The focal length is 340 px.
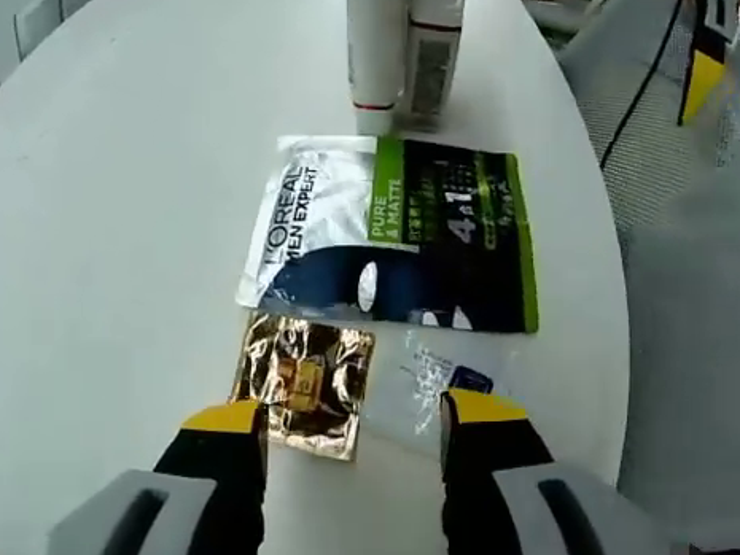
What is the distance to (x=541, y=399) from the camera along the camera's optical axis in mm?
149

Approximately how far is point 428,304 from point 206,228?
0.438 feet

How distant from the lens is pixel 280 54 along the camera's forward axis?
0.248m

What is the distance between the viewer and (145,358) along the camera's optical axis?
0.151 meters

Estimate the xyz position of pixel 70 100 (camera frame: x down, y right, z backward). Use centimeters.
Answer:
(-21.1, -37.2, -24.9)

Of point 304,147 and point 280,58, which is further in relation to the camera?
point 280,58

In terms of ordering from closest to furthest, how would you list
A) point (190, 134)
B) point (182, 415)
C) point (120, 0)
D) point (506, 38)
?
point (182, 415) → point (190, 134) → point (506, 38) → point (120, 0)

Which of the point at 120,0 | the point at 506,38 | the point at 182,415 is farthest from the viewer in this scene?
the point at 120,0

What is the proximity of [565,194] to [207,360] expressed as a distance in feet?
0.782

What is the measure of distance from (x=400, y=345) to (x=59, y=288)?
0.233 m

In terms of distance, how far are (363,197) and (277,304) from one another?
7.5cm

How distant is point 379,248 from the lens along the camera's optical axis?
175 mm

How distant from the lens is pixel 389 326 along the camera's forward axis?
0.531 ft

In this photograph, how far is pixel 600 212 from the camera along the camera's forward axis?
0.627 feet

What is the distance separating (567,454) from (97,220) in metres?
0.333

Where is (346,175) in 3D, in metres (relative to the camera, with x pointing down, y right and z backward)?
(-0.060, -0.014, -0.192)

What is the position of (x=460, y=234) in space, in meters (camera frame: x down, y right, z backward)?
(-0.023, 0.050, -0.179)

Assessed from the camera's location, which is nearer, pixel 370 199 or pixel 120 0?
pixel 370 199

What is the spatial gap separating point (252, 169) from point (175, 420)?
0.157 m

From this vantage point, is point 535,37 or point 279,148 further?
point 535,37

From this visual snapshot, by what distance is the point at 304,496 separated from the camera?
0.132 metres

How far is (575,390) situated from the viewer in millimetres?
151

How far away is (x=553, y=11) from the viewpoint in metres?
1.047
